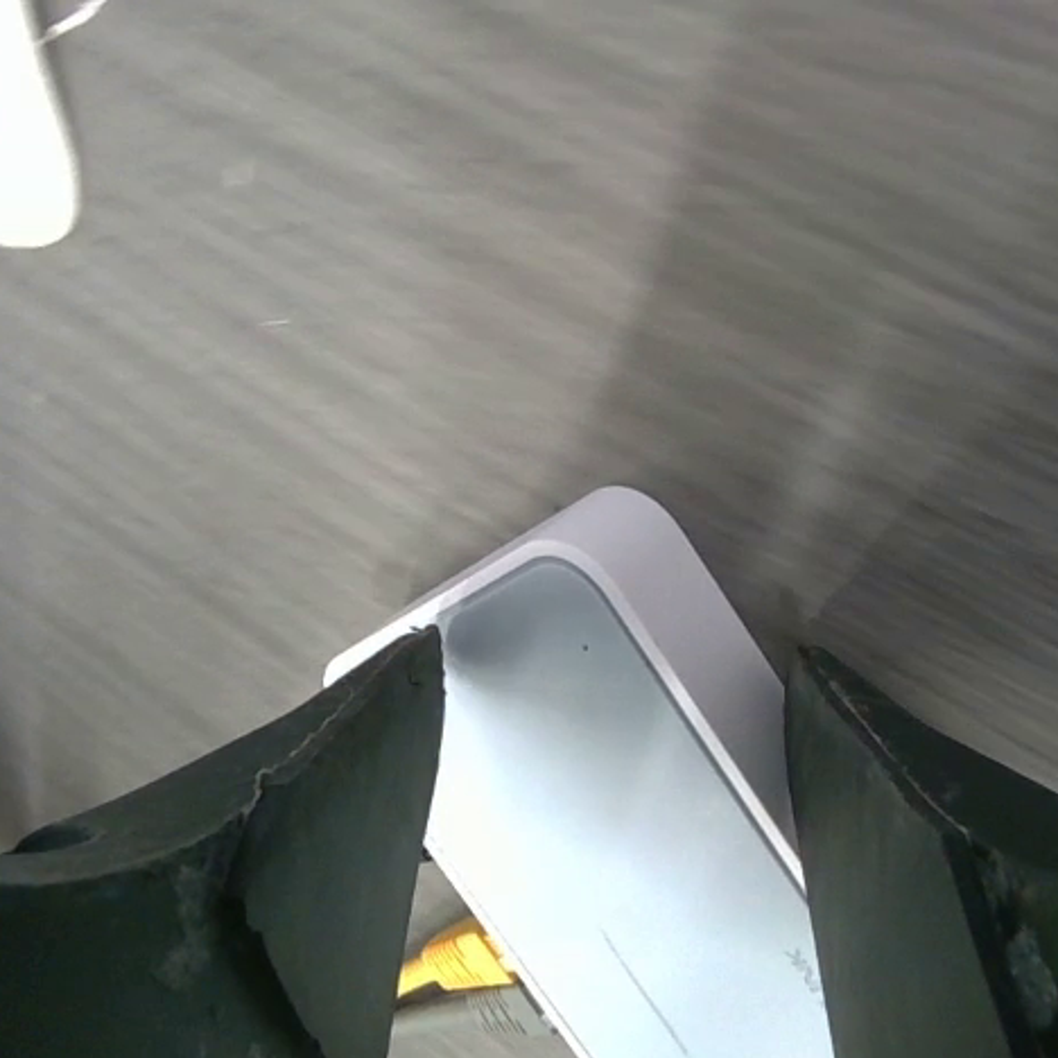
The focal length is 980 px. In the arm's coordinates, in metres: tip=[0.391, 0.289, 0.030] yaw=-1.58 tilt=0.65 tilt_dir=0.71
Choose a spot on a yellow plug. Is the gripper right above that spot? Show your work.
Yellow plug: pixel (460, 961)
Going straight down, the gripper lands at: (602, 656)
Gap right in the picture: about -0.045 m
Gap up in the picture: about -0.099 m
Picture right, in the arm's axes = (cos(yaw), sin(yaw)) = (cos(-1.58), sin(-1.58)) = (-0.009, -1.000)
Picture up, in the arm's axes = (-sin(yaw), cos(yaw)) = (1.000, -0.009)
Move = gap right * picture right + gap up * picture up = -0.045 * (-0.009, -1.000) + (-0.099) * (1.000, -0.009) = (-0.099, 0.046) m
Goal = tip + move = (0.391, 0.289) + (-0.099, 0.046) = (0.292, 0.335) m
Distance to move = sqrt((-0.099)^2 + 0.046^2) = 0.109 m
Lined up (within 0.02 m)? 0.109 >= 0.02, so no
